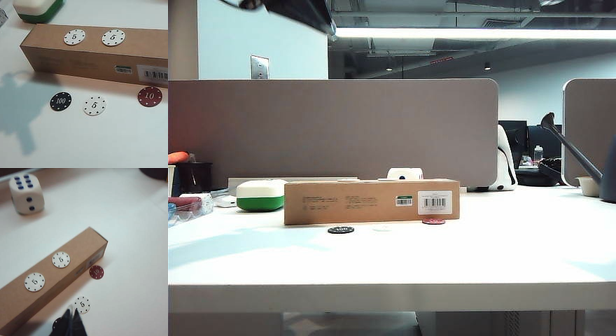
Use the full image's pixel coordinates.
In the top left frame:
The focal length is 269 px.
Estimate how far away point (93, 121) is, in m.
0.425
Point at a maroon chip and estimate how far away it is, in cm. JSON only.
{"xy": [149, 96], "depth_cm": 42.9}
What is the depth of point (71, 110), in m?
0.451
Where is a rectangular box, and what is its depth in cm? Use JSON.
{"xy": [107, 54], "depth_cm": 42.4}
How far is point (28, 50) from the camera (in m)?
0.490
